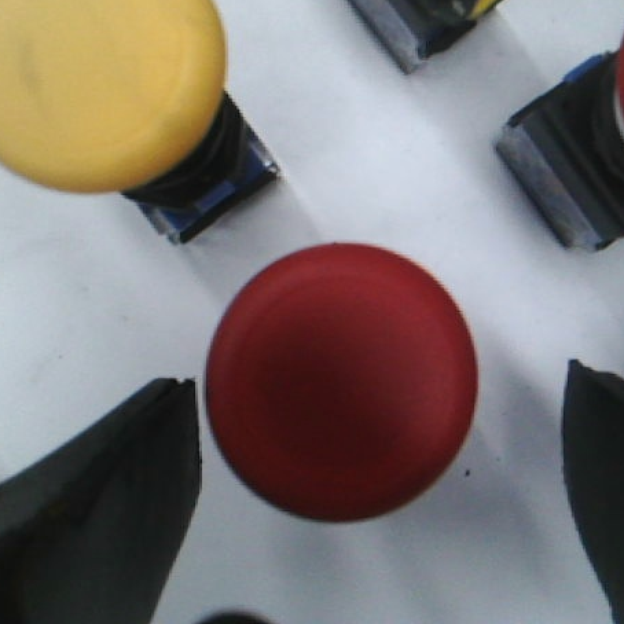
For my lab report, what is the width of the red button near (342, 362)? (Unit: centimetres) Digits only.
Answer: 3.8
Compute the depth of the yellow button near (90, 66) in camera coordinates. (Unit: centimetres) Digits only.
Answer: 9.3
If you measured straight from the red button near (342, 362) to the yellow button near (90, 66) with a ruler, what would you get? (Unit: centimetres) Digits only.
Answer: 5.3
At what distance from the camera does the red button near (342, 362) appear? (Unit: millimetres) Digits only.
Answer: 93
